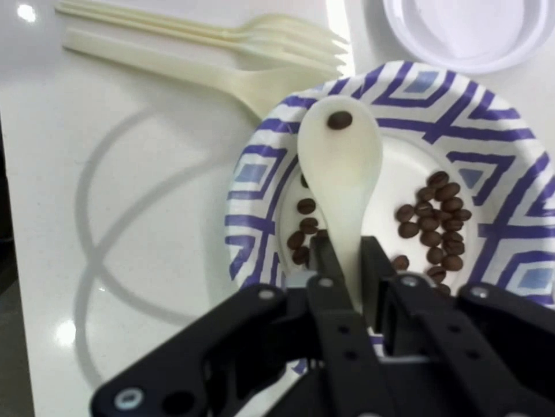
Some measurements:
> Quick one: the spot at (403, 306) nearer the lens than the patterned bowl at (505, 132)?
yes
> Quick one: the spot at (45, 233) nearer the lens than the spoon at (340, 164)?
no
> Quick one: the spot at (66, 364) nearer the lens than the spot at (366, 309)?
no
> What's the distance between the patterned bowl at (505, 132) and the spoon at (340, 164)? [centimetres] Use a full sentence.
The segment joining the patterned bowl at (505, 132) and the spoon at (340, 164) has a length of 8.1cm.
